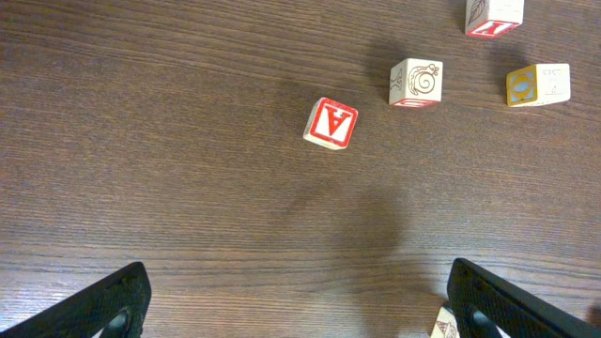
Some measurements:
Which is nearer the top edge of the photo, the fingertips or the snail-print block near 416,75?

The snail-print block near 416,75.

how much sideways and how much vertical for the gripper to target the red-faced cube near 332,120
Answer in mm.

Right: 24 mm, up: 6 mm.

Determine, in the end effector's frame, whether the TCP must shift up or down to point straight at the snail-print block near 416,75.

Up.

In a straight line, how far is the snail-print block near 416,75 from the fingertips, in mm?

195 mm.

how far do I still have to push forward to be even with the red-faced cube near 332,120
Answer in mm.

146 mm.

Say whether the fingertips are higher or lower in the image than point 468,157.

Lower.

